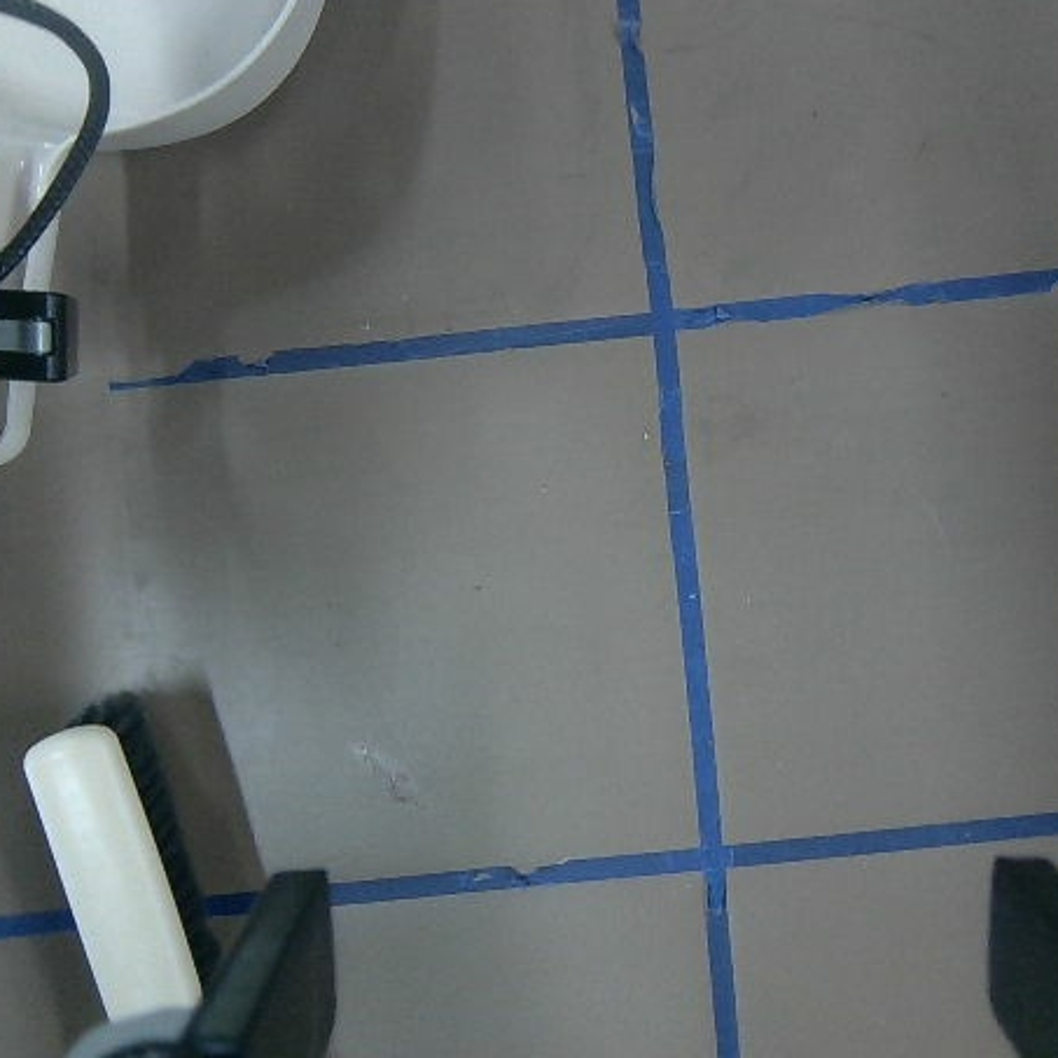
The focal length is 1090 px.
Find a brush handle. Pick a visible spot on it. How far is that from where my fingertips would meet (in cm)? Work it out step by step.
Where the fingertips would meet: pixel (652, 888), depth ≈ 16.0 cm
Brush handle: pixel (78, 771), depth ≈ 43.7 cm
Forward = object depth − fingertip depth = 43.7 − 16.0 = 27.7 cm
Right of the fingertips ≈ -21.1 cm
Down from the fingertips ≈ 5.3 cm
Total distance = √(forward² + right² + down²) = √(27.7² + (-21.1)² + 5.3²) = 35.2 cm
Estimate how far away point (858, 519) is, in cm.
48.5
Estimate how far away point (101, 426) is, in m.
0.489
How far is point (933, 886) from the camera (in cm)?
48.6
